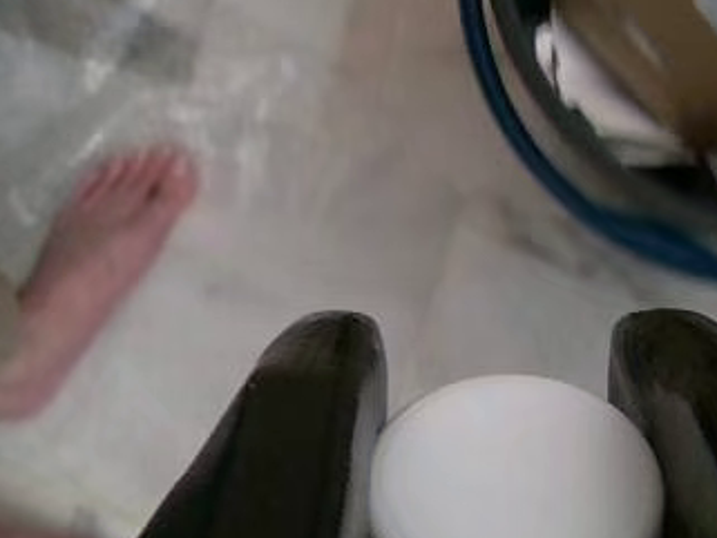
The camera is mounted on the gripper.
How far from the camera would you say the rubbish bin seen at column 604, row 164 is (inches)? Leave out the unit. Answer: 15.1
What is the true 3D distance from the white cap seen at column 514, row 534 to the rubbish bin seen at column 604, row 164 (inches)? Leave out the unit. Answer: 12.9
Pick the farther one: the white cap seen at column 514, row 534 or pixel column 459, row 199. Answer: pixel column 459, row 199
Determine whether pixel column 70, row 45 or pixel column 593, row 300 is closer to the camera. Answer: pixel column 593, row 300
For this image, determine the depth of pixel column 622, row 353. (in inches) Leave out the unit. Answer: 3.6
